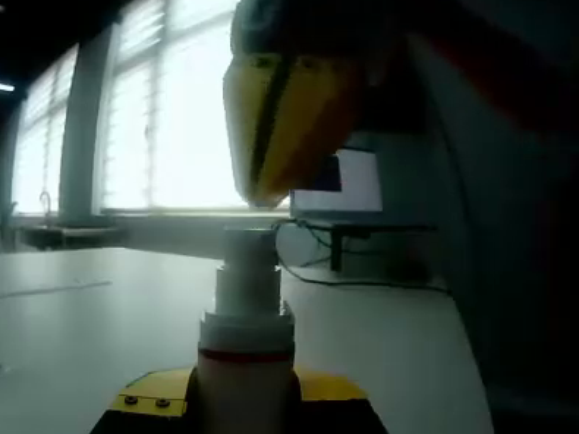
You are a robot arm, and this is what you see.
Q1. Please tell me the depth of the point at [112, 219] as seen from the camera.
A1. Roughly 185.3 centimetres.

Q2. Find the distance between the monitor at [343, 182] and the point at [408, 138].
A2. I get 31.8 centimetres.

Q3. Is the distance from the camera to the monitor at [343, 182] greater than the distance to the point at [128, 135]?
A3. no

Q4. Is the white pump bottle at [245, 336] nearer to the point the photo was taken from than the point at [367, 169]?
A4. yes

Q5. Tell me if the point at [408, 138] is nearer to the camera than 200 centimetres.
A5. yes

